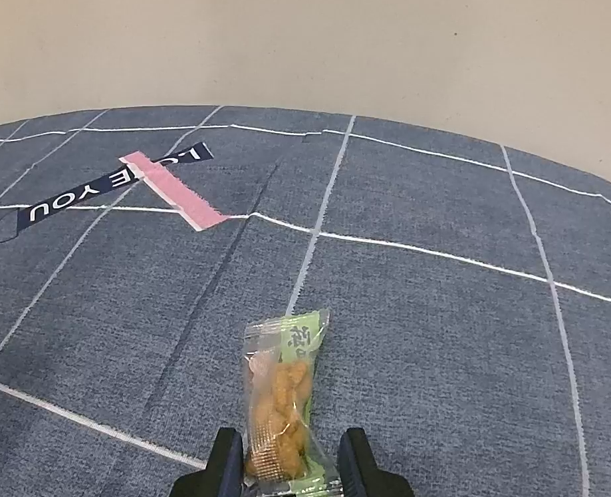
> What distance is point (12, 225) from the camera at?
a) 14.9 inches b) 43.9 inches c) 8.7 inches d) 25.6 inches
c
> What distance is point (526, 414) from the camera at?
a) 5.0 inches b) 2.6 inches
a
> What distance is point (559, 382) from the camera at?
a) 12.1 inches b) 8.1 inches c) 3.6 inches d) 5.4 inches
d
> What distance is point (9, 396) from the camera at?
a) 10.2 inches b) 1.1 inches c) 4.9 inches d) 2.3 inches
c
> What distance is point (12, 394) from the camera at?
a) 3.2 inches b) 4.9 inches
b
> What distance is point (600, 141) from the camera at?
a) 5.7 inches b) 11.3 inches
b
